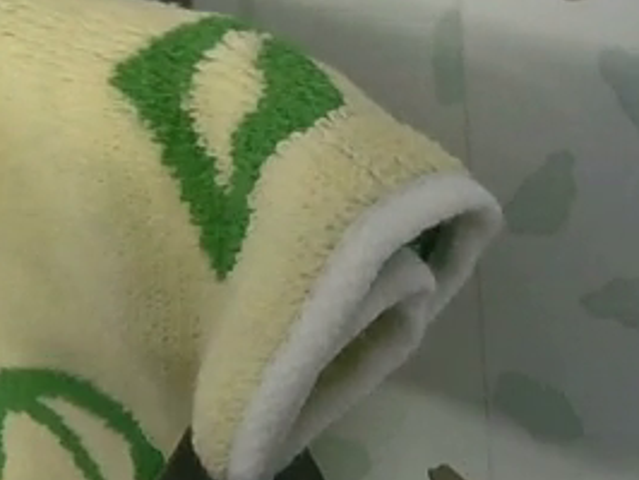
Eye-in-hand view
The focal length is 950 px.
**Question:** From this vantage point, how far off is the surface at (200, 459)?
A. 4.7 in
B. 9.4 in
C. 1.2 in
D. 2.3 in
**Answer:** A.

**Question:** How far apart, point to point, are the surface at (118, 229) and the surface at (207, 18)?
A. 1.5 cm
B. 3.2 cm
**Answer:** B.

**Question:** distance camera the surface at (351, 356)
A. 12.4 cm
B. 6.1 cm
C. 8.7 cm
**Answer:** A.

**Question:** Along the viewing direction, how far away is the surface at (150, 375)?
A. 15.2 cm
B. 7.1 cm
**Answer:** A.

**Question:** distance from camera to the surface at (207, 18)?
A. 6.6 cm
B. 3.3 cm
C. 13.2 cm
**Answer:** C.

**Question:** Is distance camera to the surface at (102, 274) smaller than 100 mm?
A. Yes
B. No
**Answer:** B.

